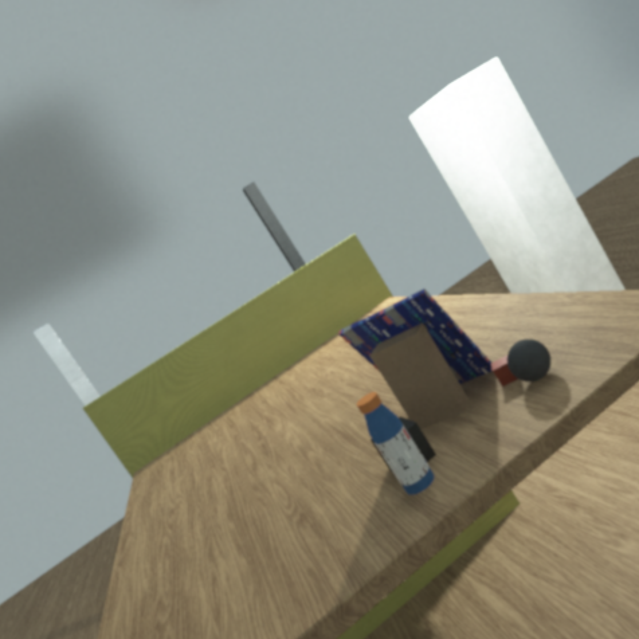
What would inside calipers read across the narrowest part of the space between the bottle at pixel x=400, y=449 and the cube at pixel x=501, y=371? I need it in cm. about 19.1 cm
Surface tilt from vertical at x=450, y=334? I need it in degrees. about 26°
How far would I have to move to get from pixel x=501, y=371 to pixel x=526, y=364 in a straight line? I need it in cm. about 7.4 cm
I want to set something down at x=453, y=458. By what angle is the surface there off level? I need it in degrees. about 0°
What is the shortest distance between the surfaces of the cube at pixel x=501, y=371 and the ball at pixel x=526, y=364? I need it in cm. about 0.9 cm
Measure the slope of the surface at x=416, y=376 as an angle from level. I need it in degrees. about 90°
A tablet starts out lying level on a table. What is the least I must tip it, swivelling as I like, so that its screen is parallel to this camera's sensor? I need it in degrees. about 82°
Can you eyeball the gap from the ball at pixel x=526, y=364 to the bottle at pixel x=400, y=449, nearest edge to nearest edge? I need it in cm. about 18.2 cm
